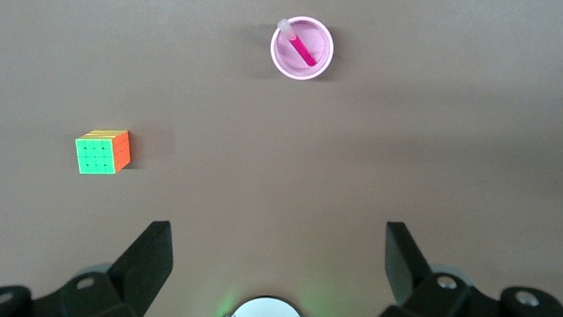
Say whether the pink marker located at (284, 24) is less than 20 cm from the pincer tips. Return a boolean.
false
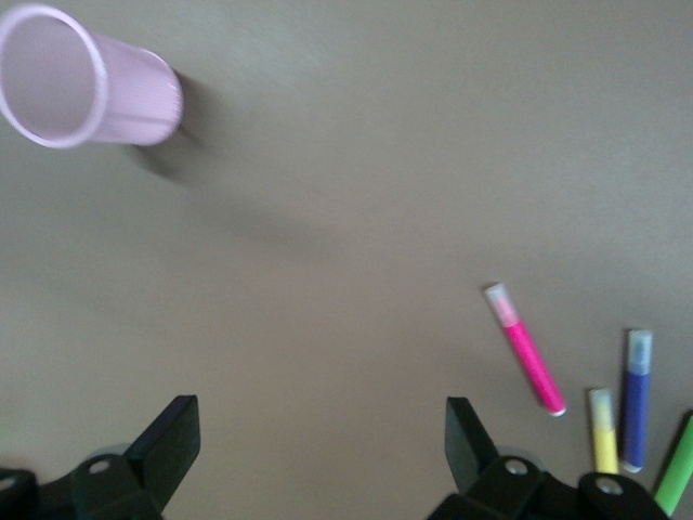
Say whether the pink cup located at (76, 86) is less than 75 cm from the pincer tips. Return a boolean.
true
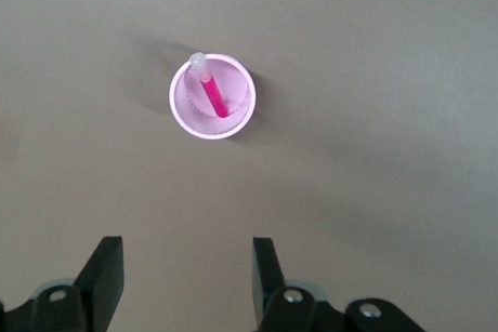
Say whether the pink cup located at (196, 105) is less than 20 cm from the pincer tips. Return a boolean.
false
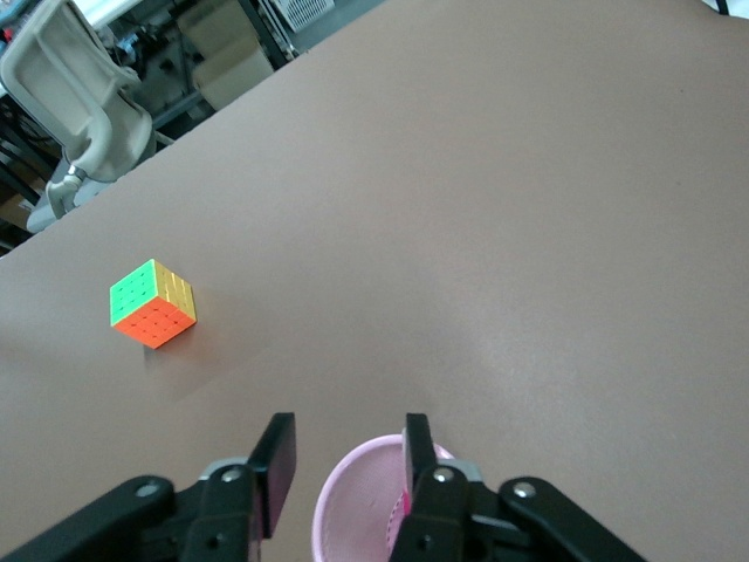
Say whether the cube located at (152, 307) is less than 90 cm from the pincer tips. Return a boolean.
true
